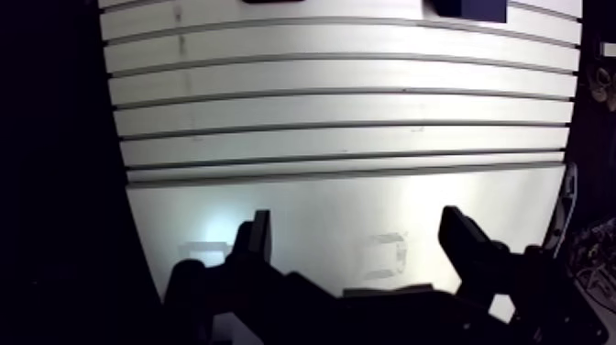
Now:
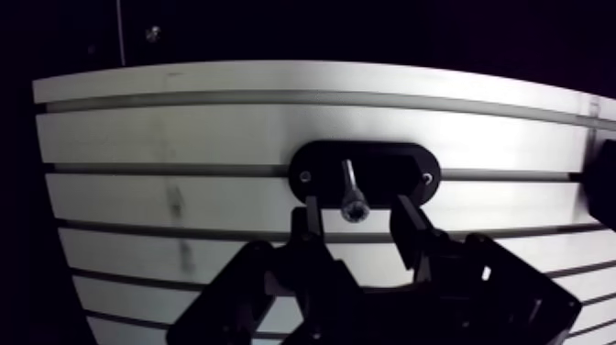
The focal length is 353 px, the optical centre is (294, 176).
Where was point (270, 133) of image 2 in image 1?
out of view
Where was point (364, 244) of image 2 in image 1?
[279, 25]
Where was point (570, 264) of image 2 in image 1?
[435, 51]
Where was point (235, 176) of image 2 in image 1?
out of view
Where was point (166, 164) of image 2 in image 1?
out of view
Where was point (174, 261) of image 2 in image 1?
[175, 49]
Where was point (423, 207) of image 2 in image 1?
[310, 3]
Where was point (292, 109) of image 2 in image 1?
out of view
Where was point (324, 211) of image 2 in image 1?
[255, 8]
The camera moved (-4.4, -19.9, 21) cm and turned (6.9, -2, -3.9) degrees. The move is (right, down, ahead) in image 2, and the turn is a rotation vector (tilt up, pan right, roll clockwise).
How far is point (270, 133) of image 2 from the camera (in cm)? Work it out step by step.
Same point in image 1: out of view, so can't triangulate
Estimated depth ≈ 23.1 cm
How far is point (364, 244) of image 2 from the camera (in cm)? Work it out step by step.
Same point in image 1: (279, 25)
Lens distortion: too large to triangulate
Estimated depth ≈ 25.5 cm
